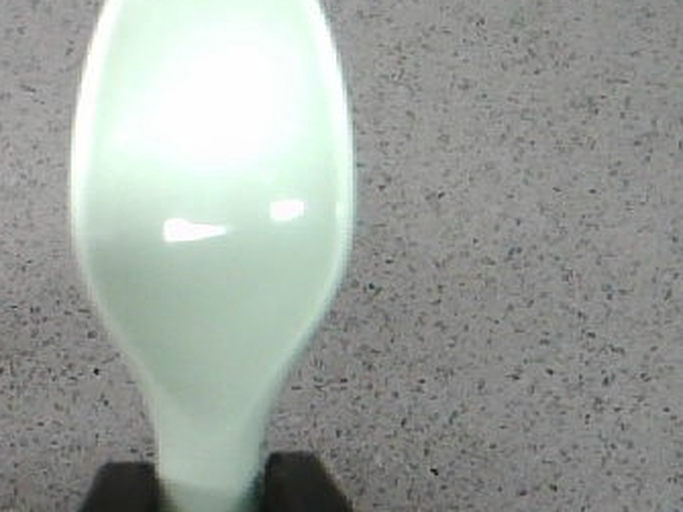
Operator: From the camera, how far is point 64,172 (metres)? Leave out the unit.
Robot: 0.370
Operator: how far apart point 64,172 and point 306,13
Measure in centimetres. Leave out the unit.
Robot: 26.9
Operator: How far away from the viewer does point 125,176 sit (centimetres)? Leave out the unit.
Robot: 11.5
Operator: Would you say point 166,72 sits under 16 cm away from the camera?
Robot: yes
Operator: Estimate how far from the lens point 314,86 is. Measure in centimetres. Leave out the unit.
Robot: 11.7
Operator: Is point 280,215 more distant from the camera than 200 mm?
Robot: no
